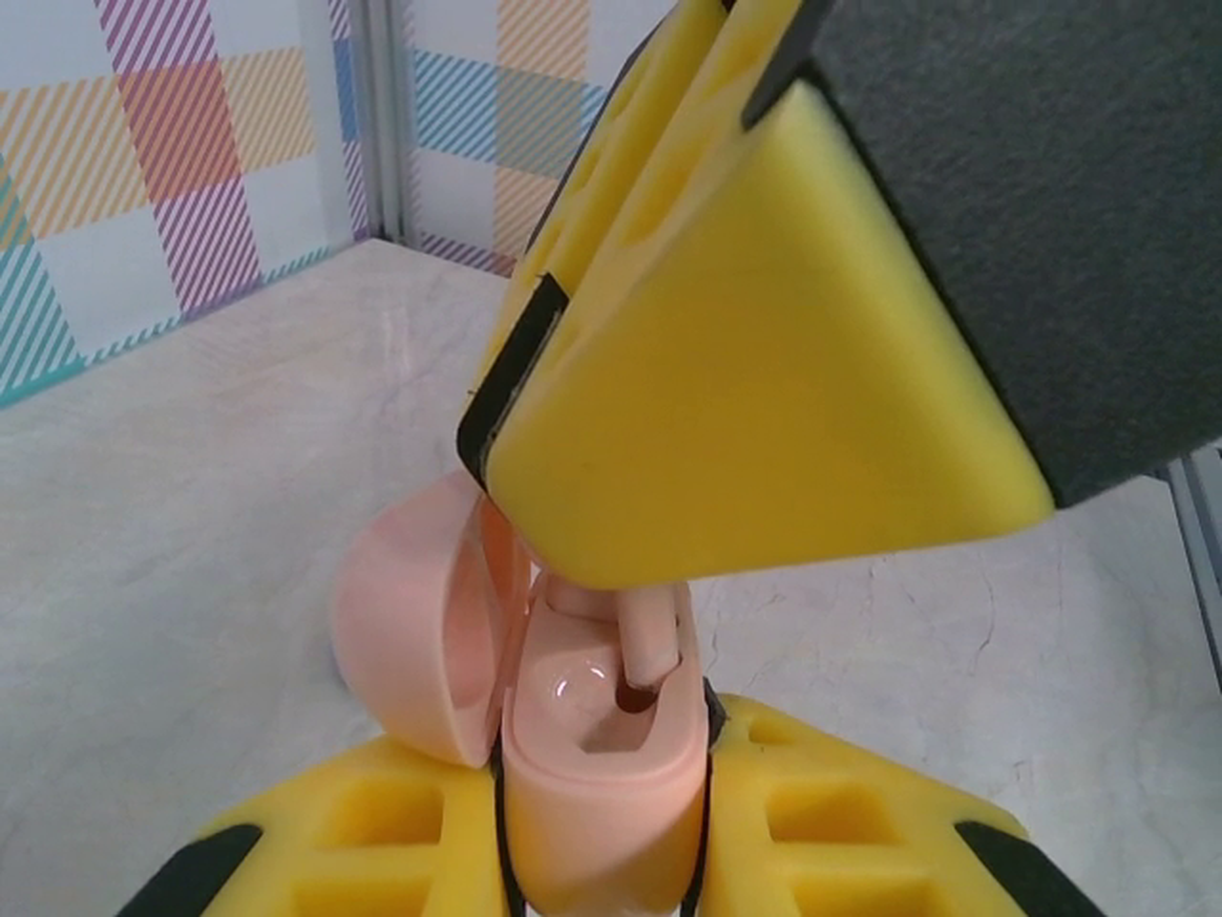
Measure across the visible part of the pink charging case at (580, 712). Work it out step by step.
Real size: about 4.3 cm
Edges: (404, 503), (697, 850)
Size in pixels = sqrt((697 - 404)^2 + (850 - 503)^2) = 454 px
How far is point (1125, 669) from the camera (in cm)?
39.0
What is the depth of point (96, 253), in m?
0.528
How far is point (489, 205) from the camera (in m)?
0.754
